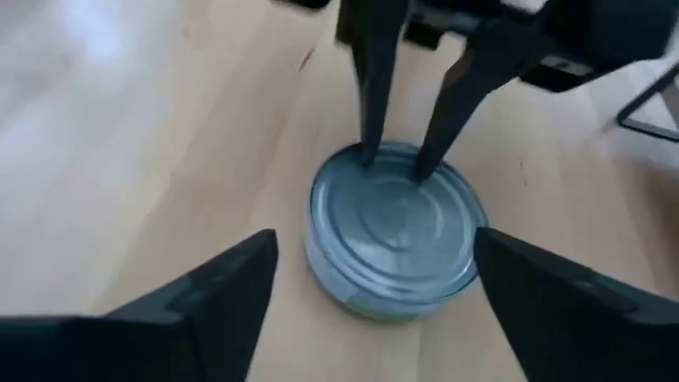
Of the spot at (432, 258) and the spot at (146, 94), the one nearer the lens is the spot at (432, 258).
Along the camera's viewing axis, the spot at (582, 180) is 24.7 cm out.
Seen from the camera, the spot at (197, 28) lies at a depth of 26.2 cm.
